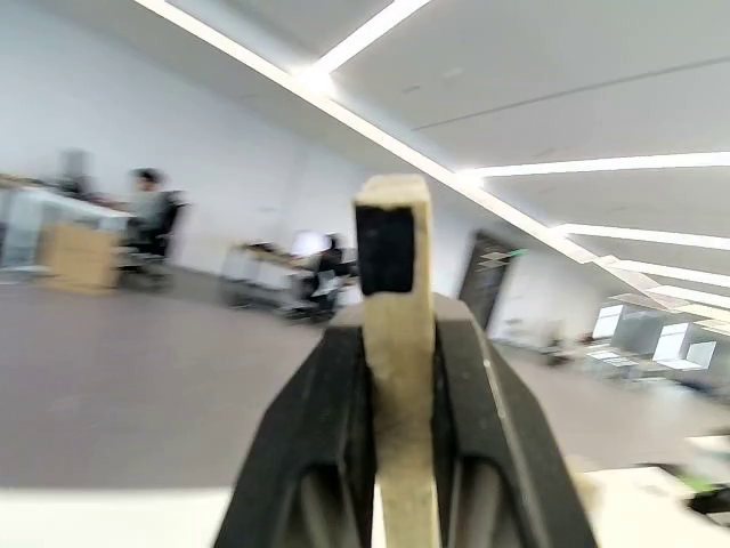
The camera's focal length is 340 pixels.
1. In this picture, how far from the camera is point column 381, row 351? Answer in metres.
0.07 metres
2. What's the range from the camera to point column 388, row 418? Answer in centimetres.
7 centimetres
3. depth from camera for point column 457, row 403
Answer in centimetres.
6 centimetres
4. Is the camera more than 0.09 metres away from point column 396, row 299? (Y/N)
N
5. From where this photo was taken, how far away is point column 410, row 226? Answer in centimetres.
6 centimetres
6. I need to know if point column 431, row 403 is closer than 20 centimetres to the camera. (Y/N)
Y
